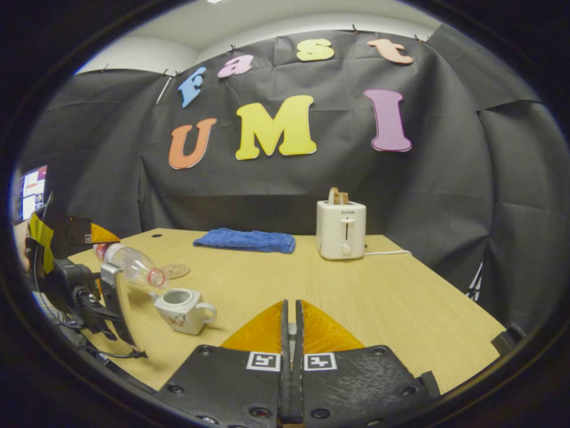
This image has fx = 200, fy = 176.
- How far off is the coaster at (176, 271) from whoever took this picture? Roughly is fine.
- About 41 cm.
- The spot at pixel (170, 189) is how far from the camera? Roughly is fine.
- About 89 cm.
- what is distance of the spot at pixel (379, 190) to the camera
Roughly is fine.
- About 64 cm.
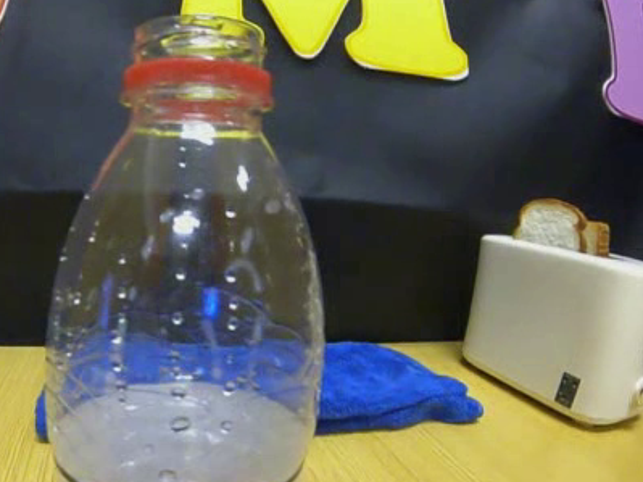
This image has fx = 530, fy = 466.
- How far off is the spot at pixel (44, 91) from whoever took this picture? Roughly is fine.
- About 43 cm.
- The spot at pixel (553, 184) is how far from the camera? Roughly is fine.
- About 65 cm.
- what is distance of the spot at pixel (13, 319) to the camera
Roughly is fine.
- About 45 cm.
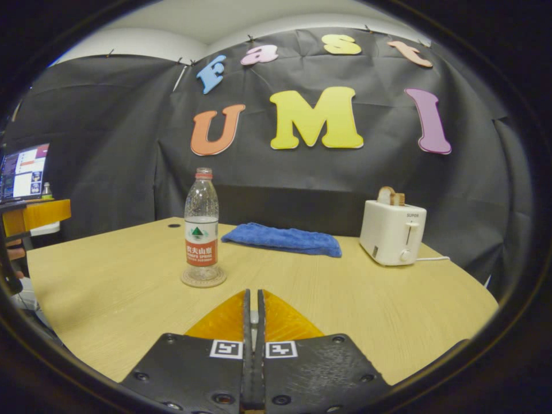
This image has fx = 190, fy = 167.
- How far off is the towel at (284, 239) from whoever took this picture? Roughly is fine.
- About 55 cm.
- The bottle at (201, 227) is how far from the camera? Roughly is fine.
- About 28 cm.
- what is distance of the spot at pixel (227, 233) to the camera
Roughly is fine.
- About 61 cm.
